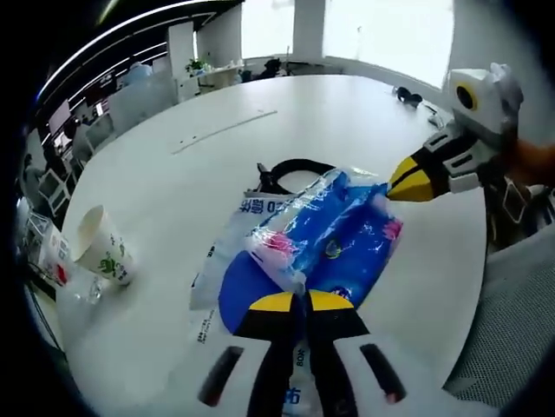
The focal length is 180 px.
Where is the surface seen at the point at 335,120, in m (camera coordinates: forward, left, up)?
(0.416, -0.101, 0.237)

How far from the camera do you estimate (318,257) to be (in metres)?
0.14

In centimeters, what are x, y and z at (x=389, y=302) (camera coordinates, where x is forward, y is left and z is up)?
(14.7, -9.2, -8.6)

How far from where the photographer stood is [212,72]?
2.16 metres

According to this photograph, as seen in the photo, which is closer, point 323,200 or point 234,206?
point 323,200

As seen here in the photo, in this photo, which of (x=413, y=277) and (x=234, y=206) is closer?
(x=413, y=277)

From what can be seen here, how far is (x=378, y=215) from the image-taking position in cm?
16.9

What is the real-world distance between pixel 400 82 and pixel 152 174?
2.41m

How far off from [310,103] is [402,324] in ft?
1.94

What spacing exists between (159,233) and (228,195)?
0.11 metres

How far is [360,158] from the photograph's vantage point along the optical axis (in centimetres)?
30.2

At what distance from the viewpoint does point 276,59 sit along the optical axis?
179.0 cm

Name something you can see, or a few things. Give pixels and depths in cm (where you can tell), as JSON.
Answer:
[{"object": "paper cup", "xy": [104, 248]}, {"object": "white table", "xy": [347, 113], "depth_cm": 46.5}, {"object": "thin strip", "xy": [228, 128], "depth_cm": 38.1}]

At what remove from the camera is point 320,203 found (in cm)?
17.2

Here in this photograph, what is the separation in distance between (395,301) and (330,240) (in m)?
0.10

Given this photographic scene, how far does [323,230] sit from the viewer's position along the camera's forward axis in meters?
0.15

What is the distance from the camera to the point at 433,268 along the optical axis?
0.549 ft

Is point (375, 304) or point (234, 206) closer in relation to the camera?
point (375, 304)
